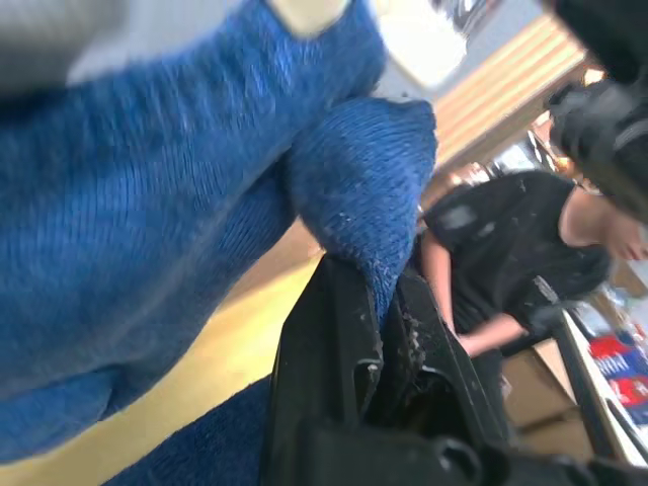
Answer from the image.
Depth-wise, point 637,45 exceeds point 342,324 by 3.1 centimetres.
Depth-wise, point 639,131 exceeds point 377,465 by 5.1 centimetres.
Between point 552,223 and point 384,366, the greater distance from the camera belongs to point 552,223.
